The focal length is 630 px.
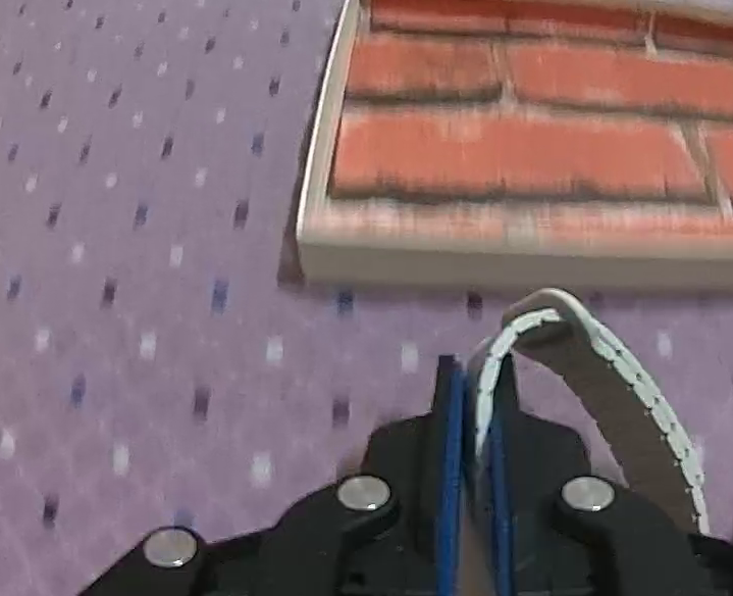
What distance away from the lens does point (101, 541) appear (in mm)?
198

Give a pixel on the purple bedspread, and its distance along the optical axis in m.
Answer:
(62, 149), 0.332 m

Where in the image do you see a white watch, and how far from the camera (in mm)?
(633, 404), 117 mm

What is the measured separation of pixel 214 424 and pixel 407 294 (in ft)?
0.314

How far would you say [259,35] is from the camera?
1.291ft

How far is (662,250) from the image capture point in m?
0.233

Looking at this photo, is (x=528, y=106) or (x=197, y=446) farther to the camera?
(x=528, y=106)

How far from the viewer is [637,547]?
6.4cm

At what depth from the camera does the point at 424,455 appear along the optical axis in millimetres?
87

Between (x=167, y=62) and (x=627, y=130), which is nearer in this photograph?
(x=627, y=130)

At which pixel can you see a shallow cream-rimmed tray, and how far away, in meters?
[623,266], 0.241 meters

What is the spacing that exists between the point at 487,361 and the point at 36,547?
0.609ft

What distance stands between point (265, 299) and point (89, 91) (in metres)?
0.218

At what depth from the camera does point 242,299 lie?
263mm

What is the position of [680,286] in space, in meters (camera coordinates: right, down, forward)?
(0.136, -0.002, 0.251)

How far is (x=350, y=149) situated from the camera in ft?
1.044

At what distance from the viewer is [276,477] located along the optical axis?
0.703 ft

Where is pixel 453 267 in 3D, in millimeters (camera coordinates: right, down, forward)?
(34, -12, 247)

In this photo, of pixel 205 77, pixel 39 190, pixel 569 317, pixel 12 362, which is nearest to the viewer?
pixel 569 317

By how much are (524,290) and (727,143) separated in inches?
7.12
